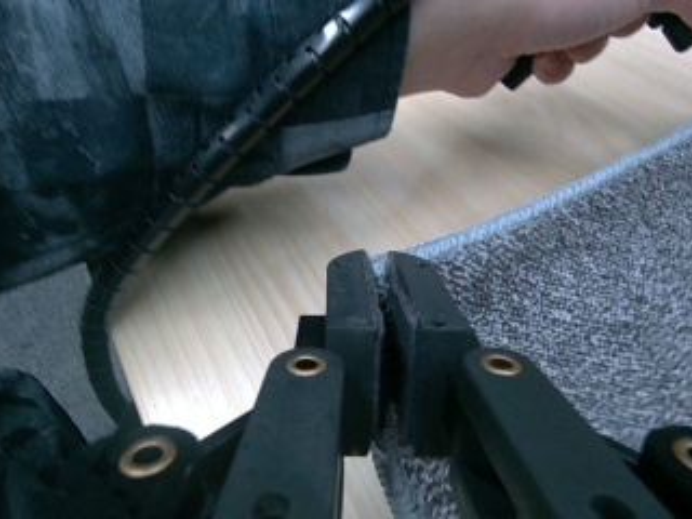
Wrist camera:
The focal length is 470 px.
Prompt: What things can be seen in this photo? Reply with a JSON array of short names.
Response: ["black gripper", "hand", "dark blue sleeve", "black spiral-wrapped cable", "speckled grey fabric", "light wood-grain surface"]

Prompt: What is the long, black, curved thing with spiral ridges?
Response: a spiral-wrapped cable

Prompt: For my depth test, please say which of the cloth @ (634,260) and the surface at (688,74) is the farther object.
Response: The surface at (688,74)

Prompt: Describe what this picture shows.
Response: A black gripper is over a light wood-grain surface beside a speckled grey piece of fabric, with a person's hand and dark sleeve reaching in from above.

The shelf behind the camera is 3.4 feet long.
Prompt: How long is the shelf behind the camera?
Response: The shelf is 3.4 feet long.

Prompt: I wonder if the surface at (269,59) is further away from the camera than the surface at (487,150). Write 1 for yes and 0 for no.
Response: 0

